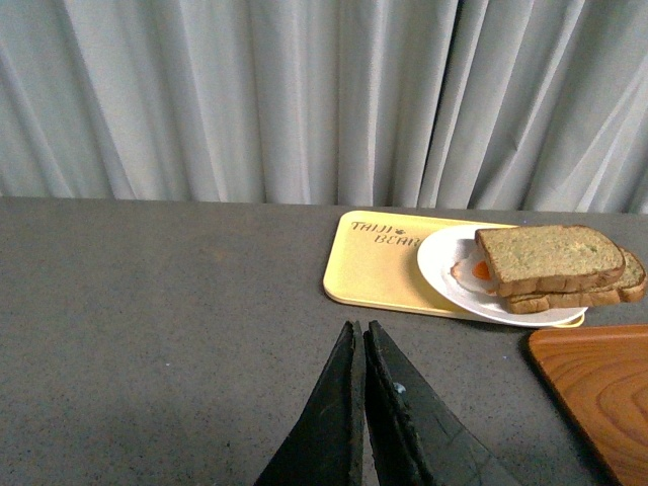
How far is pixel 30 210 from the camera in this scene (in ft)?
2.314

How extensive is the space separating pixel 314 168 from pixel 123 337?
399 mm

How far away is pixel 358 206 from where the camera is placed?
708 millimetres

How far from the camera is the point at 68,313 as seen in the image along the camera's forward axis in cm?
47.6

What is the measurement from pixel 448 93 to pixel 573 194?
298mm

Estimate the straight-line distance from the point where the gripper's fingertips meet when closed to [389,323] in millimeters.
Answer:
369

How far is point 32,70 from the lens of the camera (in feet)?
1.983

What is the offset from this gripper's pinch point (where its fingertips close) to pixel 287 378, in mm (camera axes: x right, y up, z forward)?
(-44, -106, 294)

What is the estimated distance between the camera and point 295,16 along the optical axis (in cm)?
54.1

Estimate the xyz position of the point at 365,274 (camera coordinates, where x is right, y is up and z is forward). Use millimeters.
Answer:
(55, -35, 539)

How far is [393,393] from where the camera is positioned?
0.237 ft

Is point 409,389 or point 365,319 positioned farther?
point 365,319

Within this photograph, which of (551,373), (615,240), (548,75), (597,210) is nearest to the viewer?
(551,373)

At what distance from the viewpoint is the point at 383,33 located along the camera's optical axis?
550mm

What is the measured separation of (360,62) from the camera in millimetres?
567

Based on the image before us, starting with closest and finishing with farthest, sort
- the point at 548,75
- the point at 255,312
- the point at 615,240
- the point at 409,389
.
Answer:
1. the point at 409,389
2. the point at 255,312
3. the point at 548,75
4. the point at 615,240

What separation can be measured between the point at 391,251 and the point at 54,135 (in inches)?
22.83

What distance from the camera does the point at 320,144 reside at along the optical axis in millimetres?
668

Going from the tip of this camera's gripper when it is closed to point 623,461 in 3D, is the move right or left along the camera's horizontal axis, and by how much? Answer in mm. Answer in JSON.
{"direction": "right", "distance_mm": 233}

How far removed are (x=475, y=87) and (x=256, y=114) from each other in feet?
1.084

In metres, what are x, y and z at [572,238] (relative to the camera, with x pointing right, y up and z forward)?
(0.296, 0.012, 0.476)

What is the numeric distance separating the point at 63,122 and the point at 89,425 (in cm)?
52.1

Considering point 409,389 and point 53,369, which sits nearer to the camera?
point 409,389

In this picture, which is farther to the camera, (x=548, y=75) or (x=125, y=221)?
(x=125, y=221)

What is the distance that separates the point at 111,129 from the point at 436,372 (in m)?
0.580

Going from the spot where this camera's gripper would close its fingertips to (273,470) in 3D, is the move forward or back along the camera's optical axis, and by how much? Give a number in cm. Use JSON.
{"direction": "back", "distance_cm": 4.5}

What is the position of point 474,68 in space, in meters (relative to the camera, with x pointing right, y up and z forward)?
(0.210, 0.251, 0.558)
